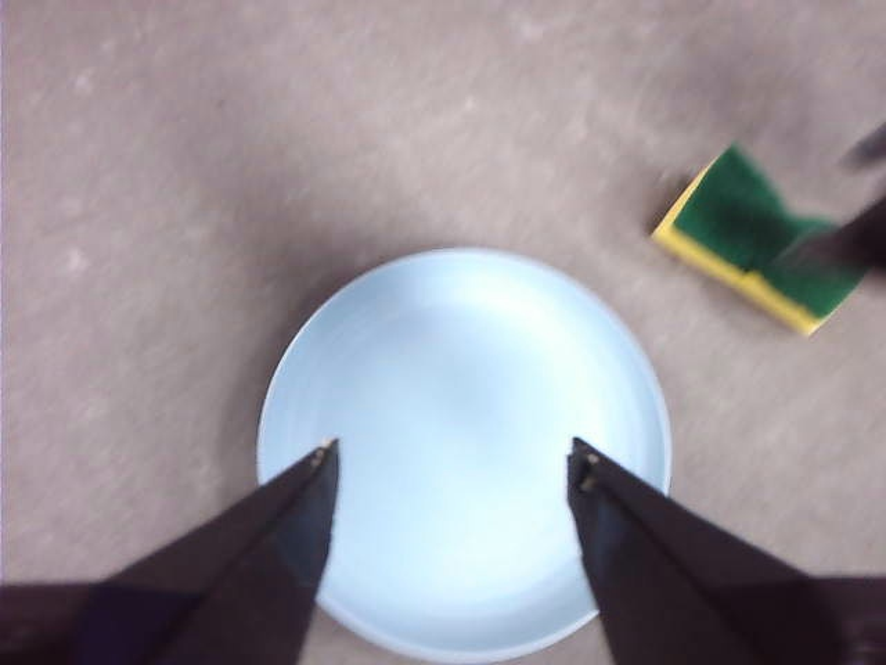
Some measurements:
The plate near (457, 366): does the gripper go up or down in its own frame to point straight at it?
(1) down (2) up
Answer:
(1) down
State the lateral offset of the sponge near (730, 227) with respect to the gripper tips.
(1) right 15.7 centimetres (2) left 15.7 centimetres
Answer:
(1) right 15.7 centimetres
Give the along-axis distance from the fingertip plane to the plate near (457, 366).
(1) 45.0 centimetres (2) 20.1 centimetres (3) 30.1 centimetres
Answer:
(2) 20.1 centimetres
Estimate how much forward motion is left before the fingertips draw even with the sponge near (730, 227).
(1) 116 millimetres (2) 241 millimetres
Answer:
(2) 241 millimetres
